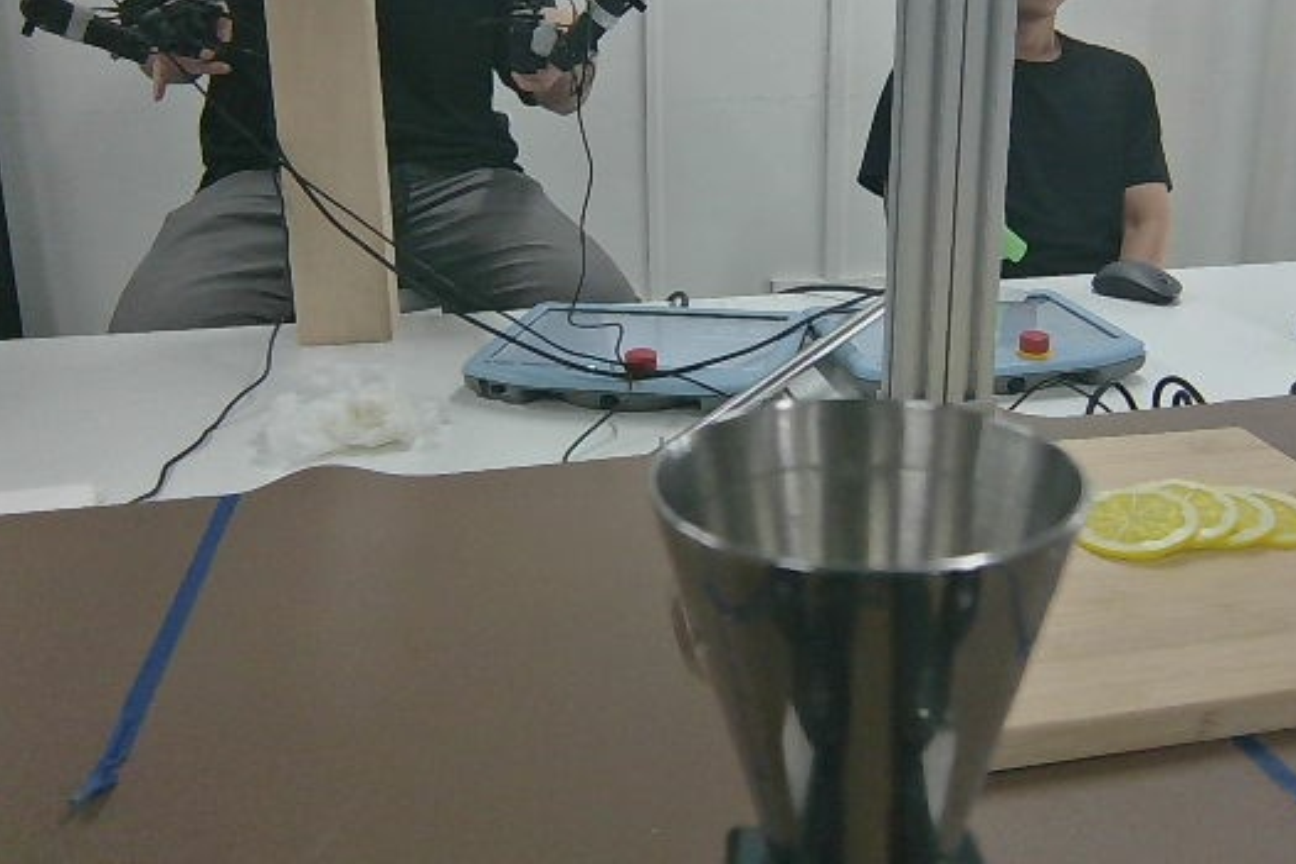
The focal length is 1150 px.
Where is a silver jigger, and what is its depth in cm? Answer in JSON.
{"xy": [865, 549], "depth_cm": 15.1}
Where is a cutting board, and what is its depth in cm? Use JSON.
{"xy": [1200, 643], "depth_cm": 45.3}
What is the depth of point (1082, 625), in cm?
46.6
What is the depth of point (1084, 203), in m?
1.793
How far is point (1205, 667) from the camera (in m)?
0.438
